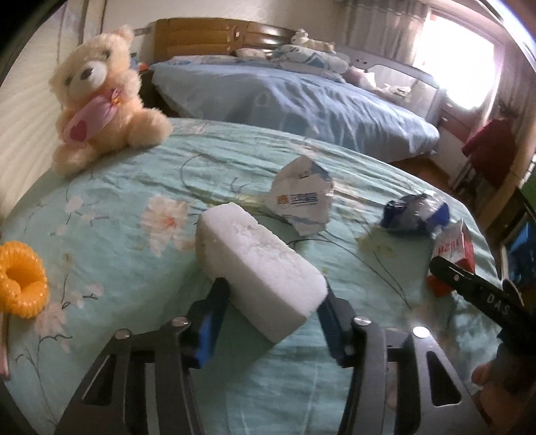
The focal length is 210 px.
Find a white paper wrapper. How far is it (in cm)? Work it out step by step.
Position in the image: (300, 195)
Edges: (278, 173), (329, 216)
Size in pixels = √((329 − 278)² + (216 − 173)²) = 67 px
Physical size ≈ 5.7 cm
Distance from the camera = focal length × physical size ÷ size in pixels = 210 × 5.7 ÷ 67 = 17.9 cm
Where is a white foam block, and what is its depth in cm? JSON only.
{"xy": [276, 287], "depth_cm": 8.7}
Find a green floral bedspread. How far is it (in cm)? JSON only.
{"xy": [112, 233], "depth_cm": 14.6}
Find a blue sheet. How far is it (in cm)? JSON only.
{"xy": [345, 115], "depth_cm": 43.1}
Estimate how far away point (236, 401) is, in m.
0.087
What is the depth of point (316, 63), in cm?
119.4
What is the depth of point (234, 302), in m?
0.117
